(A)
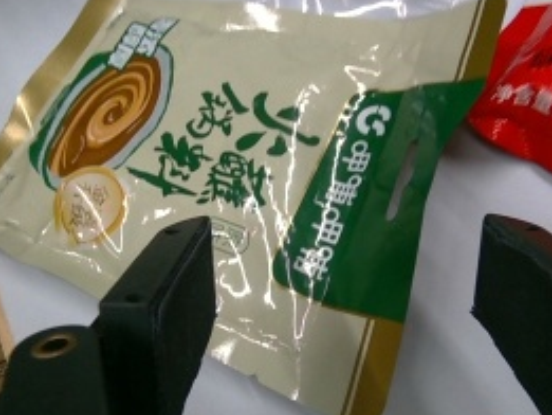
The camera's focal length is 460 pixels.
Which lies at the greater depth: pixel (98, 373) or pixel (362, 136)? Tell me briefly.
Pixel (362, 136), by depth.
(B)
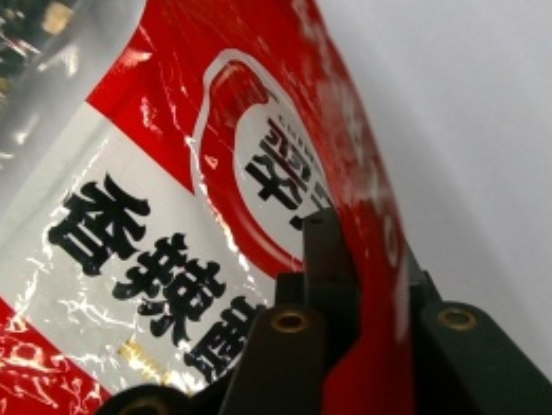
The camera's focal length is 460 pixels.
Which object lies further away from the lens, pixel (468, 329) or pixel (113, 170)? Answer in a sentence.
It's pixel (113, 170).
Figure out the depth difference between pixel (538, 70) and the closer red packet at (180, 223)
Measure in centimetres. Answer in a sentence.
The gap is 3.9 cm.
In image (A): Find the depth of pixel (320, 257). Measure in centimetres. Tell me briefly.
13.4 cm.
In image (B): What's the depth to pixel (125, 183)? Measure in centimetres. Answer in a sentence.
Pixel (125, 183) sits about 12.7 cm away.
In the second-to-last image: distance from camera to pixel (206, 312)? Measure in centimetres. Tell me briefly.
9.2 cm.
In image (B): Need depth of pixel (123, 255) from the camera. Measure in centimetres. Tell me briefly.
Roughly 12.2 cm from the viewpoint.
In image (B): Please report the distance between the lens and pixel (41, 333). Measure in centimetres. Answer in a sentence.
I'd estimate 11.6 cm.
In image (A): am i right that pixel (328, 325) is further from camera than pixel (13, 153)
No
